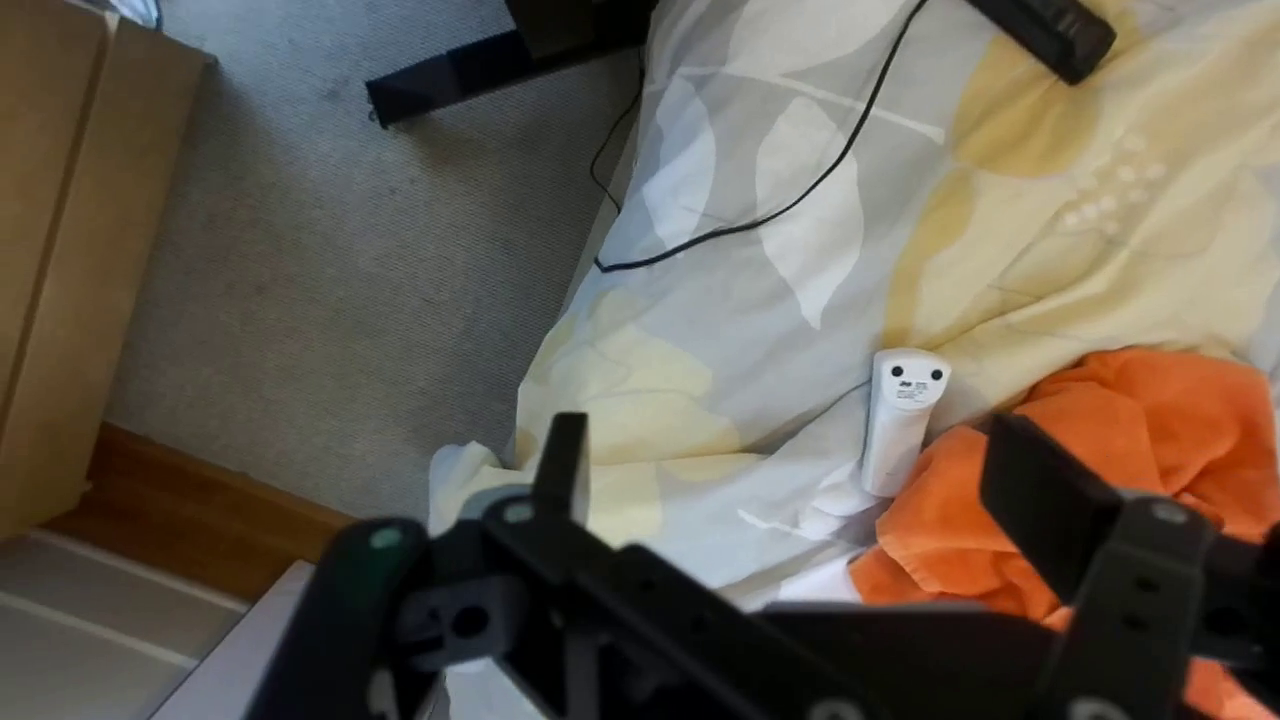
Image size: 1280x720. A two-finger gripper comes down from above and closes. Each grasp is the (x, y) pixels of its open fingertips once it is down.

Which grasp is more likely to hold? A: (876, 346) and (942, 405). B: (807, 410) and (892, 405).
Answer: A

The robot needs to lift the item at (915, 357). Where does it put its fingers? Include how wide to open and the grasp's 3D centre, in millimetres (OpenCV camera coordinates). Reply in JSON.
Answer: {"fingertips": [[875, 428], [940, 343]], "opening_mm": 90, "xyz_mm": [223, 20, 626]}

